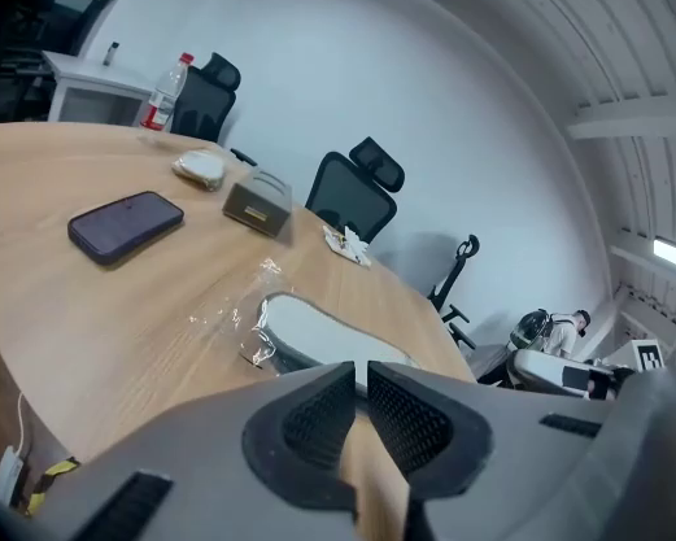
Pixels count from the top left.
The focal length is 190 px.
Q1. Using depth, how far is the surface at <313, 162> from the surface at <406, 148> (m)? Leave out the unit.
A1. 0.72

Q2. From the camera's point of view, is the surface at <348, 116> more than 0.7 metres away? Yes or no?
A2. yes

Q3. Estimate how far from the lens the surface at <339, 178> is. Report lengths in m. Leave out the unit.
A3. 0.95

